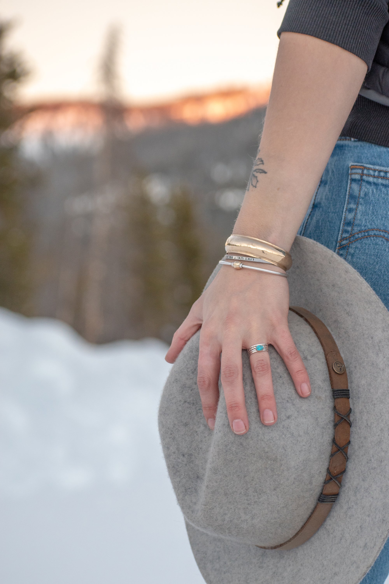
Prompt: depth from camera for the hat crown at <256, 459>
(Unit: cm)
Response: Roughly 64.8 cm

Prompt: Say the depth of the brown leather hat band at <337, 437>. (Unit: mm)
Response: Roughly 660 mm

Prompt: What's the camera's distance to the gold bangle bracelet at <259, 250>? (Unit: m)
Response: Roughly 0.647 m

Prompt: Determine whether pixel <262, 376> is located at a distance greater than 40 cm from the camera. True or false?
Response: True

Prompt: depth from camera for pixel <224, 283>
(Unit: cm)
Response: Roughly 65.6 cm

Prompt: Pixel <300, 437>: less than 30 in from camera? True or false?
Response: True

